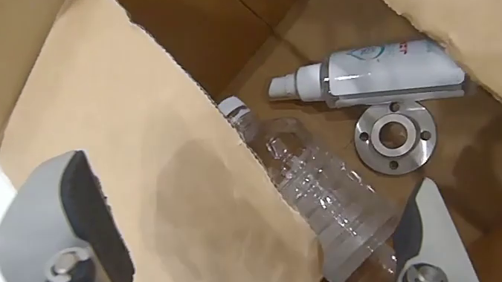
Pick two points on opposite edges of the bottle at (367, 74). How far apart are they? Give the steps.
True span: about 3.9 cm
Edge pixels: (364, 47), (371, 104)
Span in pixels = sqrt((371 - 364)^2 + (104 - 47)^2) = 57 px
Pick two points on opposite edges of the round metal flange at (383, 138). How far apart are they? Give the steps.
True span: about 5.6 cm
Edge pixels: (355, 138), (436, 138)
Span in pixels = 436 - 355 = 81 px
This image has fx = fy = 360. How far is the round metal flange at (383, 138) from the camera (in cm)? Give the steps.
Depth = focal length * true span / span in pixels = 360 * 5.6 / 81 = 24.9 cm
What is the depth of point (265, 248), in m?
0.129
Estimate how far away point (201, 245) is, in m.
0.144
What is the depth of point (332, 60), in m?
0.251
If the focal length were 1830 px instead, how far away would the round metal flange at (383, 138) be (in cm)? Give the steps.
Depth = focal length * true span / span in pixels = 1830 * 5.6 / 81 = 126.5 cm
